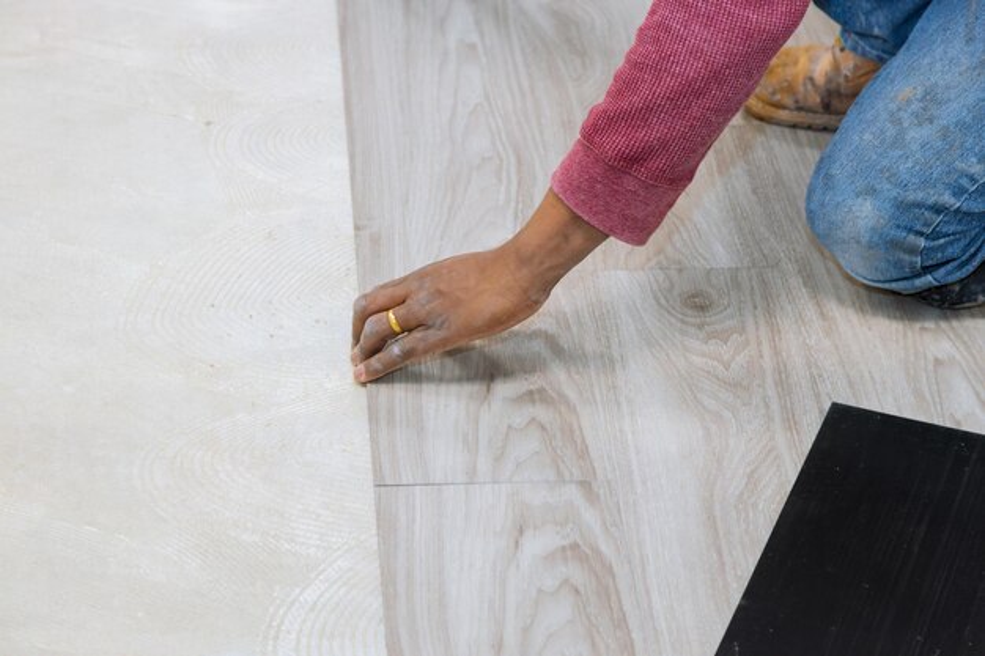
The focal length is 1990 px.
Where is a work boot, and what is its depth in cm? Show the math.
Location: (811, 85)
Opposite edges: (746, 109), (878, 63)
Size in pixels = √((878 − 746)² + (109 − 63)²) = 140 px
Real size ≈ 14.7 cm
Depth = focal length × real size / size in pixels = 1990 × 14.7 / 140 = 208.9 cm
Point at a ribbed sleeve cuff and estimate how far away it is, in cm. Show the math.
Location: (611, 195)
Opposite edges: (557, 167), (661, 221)
Size in pixels = √((661 − 557)² + (221 − 167)²) = 117 px
Real size ≈ 9.7 cm
Depth = focal length × real size / size in pixels = 1990 × 9.7 / 117 = 165.0 cm
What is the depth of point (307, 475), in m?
1.69
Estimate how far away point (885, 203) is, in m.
1.84
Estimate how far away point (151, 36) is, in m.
2.12
